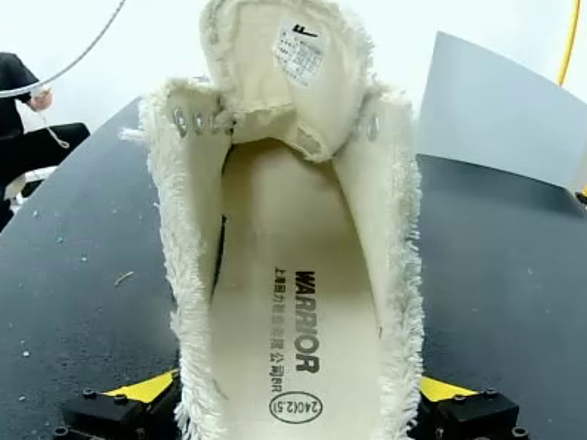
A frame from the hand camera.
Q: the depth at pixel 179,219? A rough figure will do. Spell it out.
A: Eighty-six millimetres.
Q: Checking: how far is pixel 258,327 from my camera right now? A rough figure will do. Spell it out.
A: One hundred eight millimetres.
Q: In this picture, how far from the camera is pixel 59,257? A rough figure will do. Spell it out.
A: One hundred sixty-two millimetres.
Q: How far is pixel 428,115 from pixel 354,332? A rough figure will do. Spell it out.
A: Two hundred seventy-three millimetres.
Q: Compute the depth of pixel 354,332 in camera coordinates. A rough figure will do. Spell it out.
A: One hundred five millimetres.
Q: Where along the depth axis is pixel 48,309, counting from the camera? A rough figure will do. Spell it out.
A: One hundred thirty millimetres.
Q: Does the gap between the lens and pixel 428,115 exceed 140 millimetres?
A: Yep.
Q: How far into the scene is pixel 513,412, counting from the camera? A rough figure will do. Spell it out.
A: Fifty-five millimetres.
